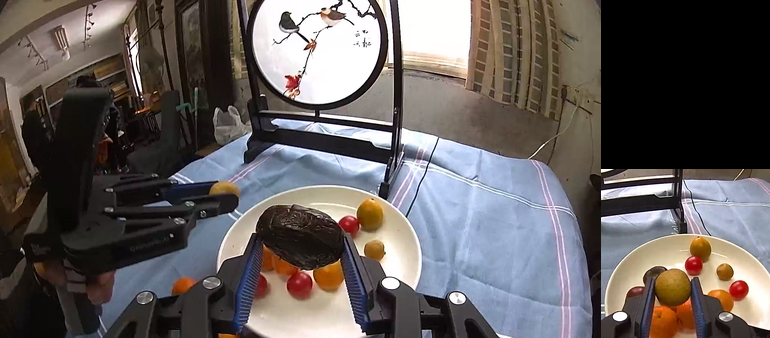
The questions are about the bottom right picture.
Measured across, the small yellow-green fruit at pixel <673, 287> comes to 0.02 meters.
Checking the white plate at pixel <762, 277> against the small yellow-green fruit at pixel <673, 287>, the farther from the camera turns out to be the white plate.
